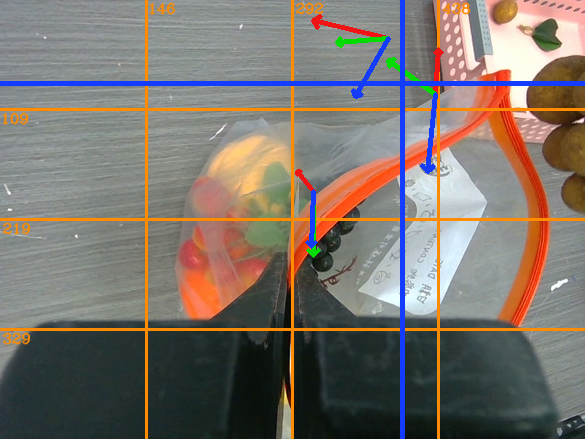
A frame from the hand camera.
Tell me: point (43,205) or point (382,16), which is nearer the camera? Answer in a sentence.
Point (43,205) is nearer the lens.
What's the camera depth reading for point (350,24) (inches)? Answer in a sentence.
It's 16.5 inches away.
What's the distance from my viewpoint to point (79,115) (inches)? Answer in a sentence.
That's 12.7 inches.
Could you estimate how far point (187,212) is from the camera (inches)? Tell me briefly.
13.0 inches or so.
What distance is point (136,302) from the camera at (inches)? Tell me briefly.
Maybe 12.3 inches.
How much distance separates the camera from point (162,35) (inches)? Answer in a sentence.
The camera is 14.0 inches from point (162,35).
